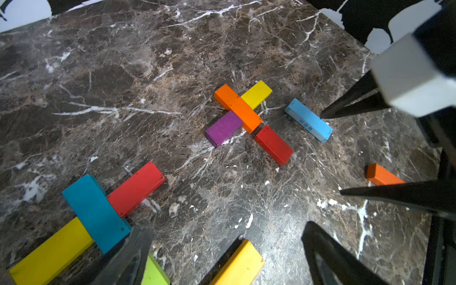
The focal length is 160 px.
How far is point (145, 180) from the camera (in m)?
0.198
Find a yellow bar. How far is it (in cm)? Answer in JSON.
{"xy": [49, 254], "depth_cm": 15.7}
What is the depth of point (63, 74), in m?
0.243
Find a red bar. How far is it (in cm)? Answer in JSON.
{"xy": [135, 189], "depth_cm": 19.3}
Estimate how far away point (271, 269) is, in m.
0.203
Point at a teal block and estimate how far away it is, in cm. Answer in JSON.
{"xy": [96, 212], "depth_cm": 17.6}
